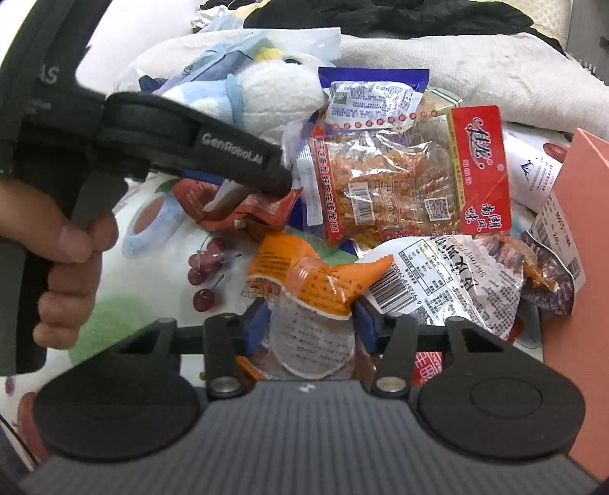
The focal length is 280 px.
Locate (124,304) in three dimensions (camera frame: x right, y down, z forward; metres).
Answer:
(-0.150, 0.055, 0.190)

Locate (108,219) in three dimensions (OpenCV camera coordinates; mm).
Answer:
(-96, -8, 111)

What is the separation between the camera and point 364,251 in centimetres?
20.3

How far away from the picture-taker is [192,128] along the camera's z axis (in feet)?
0.304

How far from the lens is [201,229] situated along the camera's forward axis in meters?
0.239

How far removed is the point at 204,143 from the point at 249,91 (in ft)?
0.580

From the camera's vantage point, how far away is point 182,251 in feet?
0.736

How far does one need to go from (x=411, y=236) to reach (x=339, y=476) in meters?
0.179

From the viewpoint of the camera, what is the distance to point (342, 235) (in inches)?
7.90

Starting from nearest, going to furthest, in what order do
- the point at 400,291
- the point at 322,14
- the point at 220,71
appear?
the point at 400,291 → the point at 220,71 → the point at 322,14

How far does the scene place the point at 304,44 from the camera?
276 mm

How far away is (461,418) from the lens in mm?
41

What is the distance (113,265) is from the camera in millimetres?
216

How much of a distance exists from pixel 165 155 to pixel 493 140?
8.82 inches

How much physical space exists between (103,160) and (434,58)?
0.421m

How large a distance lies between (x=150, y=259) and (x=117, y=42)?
1.349 meters

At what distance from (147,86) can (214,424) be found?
431mm

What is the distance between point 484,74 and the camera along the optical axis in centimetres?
31.1

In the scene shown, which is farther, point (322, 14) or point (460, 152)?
point (322, 14)

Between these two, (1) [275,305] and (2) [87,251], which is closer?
(2) [87,251]

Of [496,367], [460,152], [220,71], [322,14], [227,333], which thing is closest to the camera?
[496,367]

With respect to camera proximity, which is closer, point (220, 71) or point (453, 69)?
point (220, 71)

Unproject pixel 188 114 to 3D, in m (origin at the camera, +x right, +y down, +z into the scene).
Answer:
(-0.043, -0.044, 0.088)
